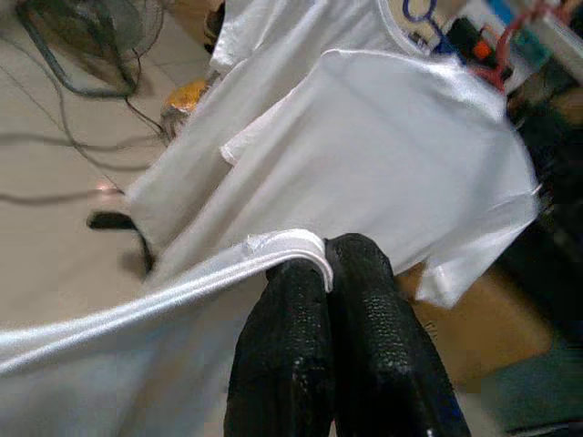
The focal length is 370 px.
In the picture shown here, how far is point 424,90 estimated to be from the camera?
445 millimetres

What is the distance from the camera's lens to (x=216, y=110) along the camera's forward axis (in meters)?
0.60

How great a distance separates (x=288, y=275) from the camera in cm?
7.6

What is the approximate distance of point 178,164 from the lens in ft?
2.18

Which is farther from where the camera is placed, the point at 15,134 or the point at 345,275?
the point at 15,134

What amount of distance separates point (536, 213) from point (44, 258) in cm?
96.8

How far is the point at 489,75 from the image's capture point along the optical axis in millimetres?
421

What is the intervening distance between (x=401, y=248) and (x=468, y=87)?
0.24 m

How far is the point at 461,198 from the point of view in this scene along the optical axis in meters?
0.49

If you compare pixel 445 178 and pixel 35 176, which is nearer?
pixel 445 178

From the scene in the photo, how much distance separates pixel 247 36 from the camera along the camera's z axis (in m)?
0.54

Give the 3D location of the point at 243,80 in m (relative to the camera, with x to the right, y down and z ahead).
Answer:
(-0.074, -0.205, 0.564)

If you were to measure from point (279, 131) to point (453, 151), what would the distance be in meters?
0.24

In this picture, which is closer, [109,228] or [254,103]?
[254,103]

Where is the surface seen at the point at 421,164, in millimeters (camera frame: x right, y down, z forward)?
(173, -65, 487)

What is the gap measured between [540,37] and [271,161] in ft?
1.16

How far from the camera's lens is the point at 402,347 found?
0.194 feet

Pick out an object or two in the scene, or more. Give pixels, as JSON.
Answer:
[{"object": "red hook", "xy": [504, 47]}]
